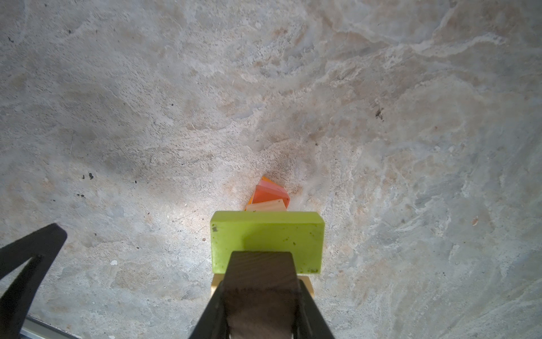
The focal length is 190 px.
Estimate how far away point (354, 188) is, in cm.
21.9
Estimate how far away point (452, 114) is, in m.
0.20
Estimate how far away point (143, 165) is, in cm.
21.1
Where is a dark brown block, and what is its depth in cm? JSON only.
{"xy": [261, 281], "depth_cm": 7.9}
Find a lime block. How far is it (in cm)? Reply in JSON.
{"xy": [267, 234], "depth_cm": 9.9}
